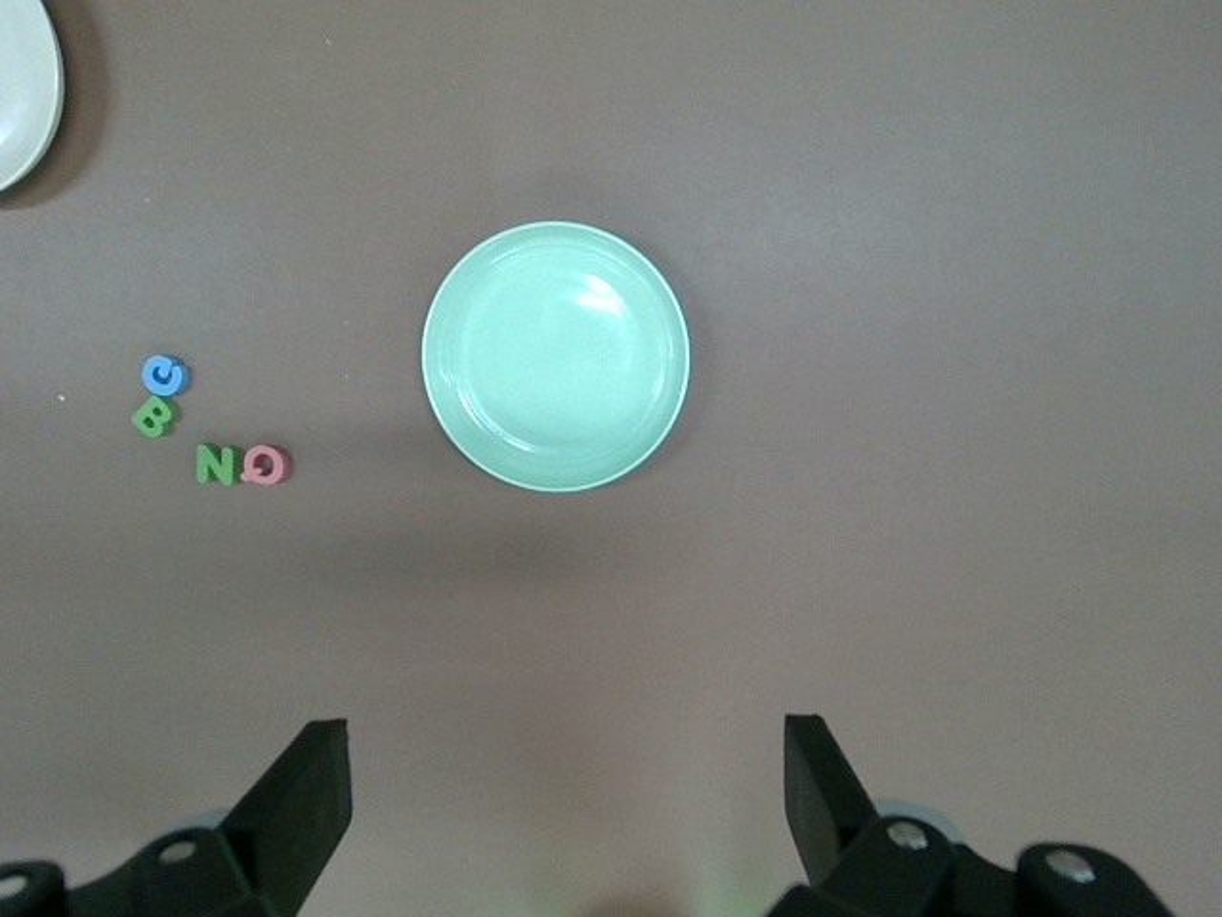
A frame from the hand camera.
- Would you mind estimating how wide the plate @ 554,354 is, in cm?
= 20
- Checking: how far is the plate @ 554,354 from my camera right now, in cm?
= 57
